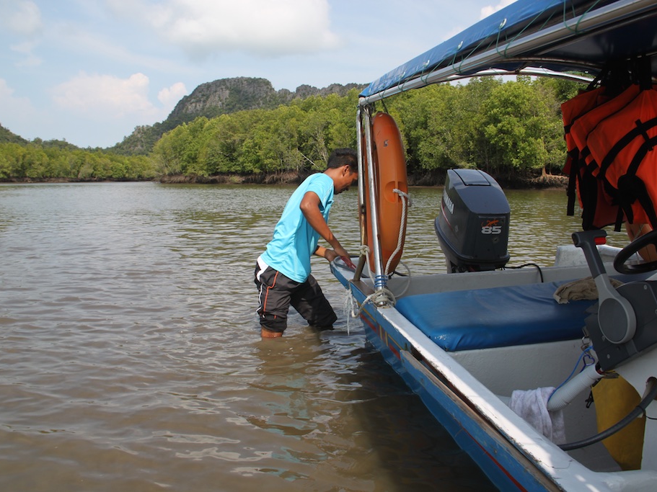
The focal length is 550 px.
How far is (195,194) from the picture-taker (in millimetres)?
39426

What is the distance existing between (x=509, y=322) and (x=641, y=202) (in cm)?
92

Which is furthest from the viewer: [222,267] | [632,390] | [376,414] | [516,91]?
[516,91]

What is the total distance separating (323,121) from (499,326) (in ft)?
239

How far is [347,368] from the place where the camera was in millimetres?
4617

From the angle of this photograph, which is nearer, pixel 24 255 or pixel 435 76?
pixel 435 76

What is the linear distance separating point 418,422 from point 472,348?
1.01 m

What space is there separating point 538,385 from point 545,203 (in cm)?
2413

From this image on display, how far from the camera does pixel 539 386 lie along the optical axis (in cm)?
304

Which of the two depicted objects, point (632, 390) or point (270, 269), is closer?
point (632, 390)

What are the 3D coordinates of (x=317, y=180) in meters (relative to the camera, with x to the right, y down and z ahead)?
(-0.09, -0.53, 4.41)

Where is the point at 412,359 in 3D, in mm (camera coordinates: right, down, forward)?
(428, 579, 2780)

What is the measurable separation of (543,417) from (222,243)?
34.4 ft

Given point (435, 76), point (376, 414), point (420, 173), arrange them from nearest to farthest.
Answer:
point (435, 76) → point (376, 414) → point (420, 173)

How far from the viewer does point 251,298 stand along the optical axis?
711cm

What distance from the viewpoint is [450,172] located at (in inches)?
222

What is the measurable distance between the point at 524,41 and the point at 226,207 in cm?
2288

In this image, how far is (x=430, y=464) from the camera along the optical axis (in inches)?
124

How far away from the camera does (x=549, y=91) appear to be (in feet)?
152

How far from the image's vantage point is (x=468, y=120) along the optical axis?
4939cm

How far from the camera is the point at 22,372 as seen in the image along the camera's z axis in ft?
14.7

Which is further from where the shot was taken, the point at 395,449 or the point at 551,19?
the point at 395,449

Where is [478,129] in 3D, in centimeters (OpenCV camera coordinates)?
(1307, -1019, 4781)
